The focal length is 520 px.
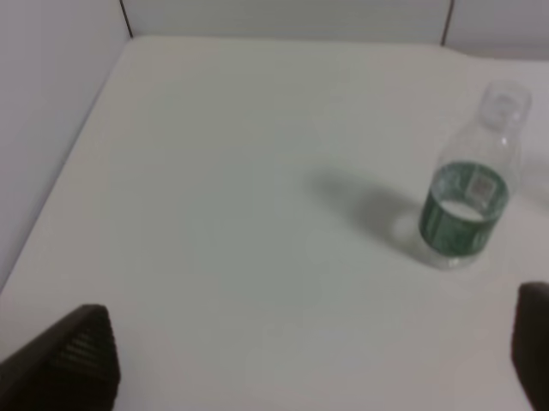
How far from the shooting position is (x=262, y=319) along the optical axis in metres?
0.406

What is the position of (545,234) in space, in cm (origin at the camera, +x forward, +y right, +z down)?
(45.8, 23.6, 2.8)

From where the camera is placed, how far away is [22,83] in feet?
1.567

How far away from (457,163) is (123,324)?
0.912 ft

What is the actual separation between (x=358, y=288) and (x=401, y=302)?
0.116 feet

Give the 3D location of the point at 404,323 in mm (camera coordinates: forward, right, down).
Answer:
(401, 100, 93)

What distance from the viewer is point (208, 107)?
0.599m

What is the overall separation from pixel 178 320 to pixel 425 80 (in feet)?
1.346

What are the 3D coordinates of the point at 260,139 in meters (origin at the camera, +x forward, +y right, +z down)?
(0.556, -0.014, -0.066)

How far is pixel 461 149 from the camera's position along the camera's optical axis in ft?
1.209

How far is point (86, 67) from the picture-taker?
1.944 ft

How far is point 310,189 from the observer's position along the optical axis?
50.2 centimetres

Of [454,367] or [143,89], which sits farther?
[143,89]

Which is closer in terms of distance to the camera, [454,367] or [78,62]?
[454,367]

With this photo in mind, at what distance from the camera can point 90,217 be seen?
1.590 feet

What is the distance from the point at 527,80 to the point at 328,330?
0.415m

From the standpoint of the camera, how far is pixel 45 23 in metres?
0.510

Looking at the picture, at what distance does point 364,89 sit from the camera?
615 millimetres

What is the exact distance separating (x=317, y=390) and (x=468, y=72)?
0.442 meters

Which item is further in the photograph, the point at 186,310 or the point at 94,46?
the point at 94,46

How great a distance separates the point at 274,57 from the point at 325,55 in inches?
2.59
